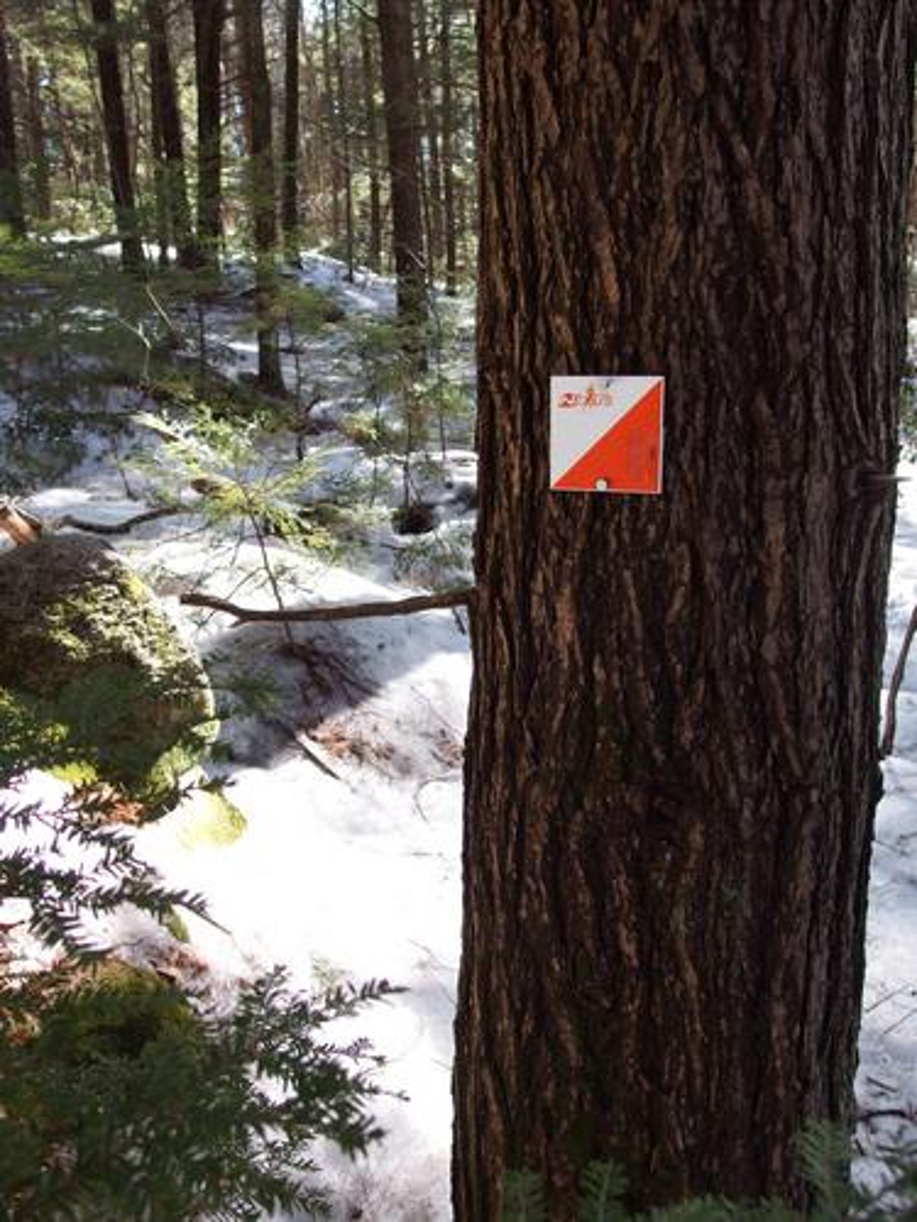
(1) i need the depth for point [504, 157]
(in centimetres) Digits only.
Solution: 128
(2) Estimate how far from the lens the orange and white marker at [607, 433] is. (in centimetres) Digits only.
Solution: 125
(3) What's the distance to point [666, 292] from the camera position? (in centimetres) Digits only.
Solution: 122
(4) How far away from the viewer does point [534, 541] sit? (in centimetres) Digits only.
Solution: 132
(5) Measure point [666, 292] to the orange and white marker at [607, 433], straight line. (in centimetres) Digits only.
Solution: 13
